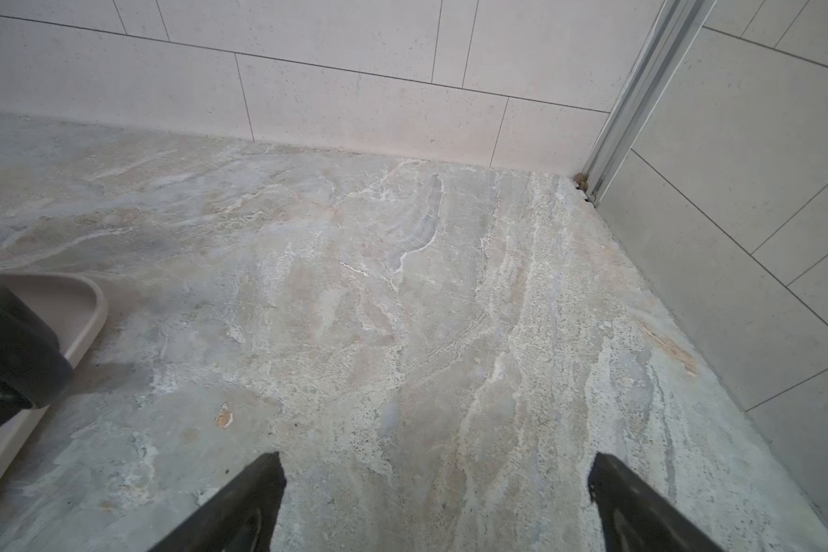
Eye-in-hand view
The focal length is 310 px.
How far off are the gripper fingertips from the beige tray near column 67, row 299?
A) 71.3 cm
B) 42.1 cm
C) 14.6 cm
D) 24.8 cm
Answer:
D) 24.8 cm
